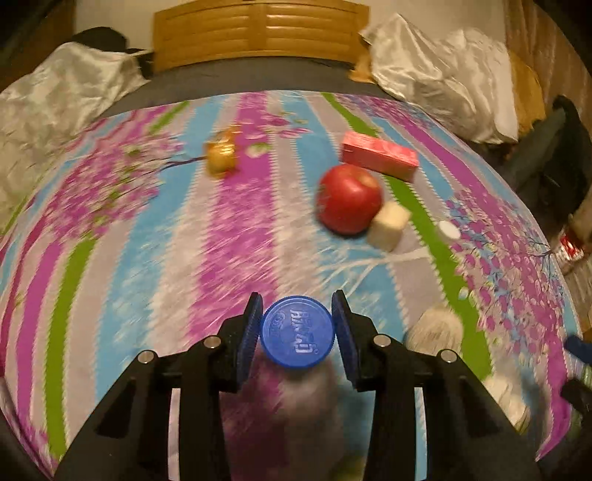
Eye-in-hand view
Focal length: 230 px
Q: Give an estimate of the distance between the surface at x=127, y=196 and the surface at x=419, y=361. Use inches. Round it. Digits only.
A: 15
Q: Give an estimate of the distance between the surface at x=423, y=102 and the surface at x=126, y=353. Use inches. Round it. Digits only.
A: 50
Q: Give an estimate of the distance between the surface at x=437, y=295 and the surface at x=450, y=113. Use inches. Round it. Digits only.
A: 44
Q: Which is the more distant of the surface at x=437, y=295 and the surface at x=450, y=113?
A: surface at x=450, y=113
